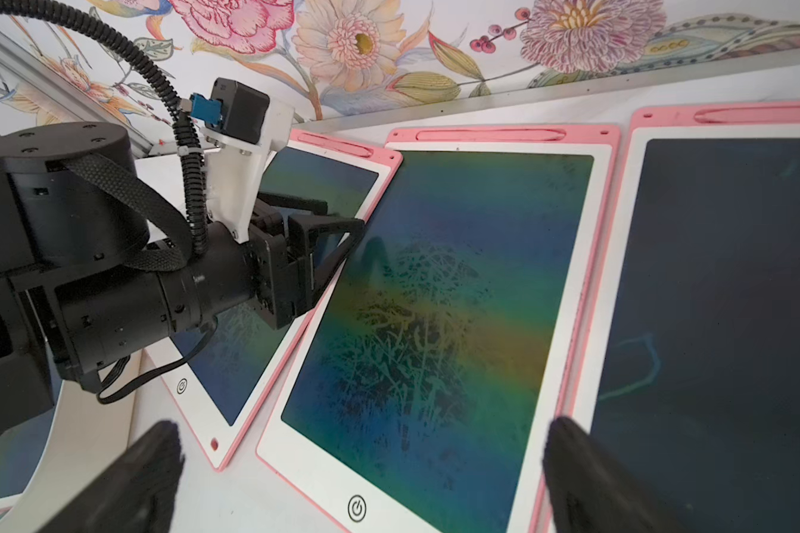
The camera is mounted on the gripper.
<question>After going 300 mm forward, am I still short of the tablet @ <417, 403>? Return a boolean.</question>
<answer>False</answer>
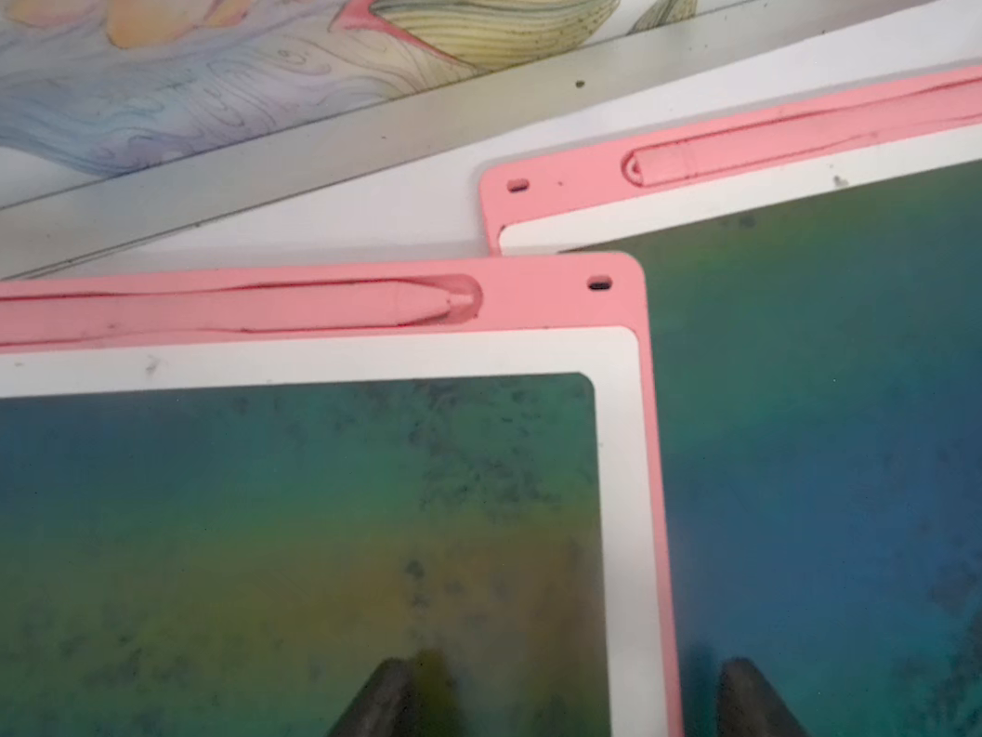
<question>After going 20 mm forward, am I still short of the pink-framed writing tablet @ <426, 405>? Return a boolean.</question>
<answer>True</answer>
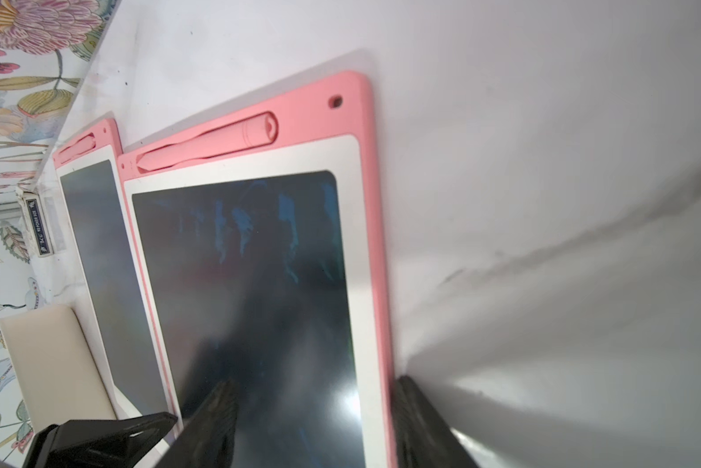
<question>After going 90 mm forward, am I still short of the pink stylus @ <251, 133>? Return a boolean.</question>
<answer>False</answer>
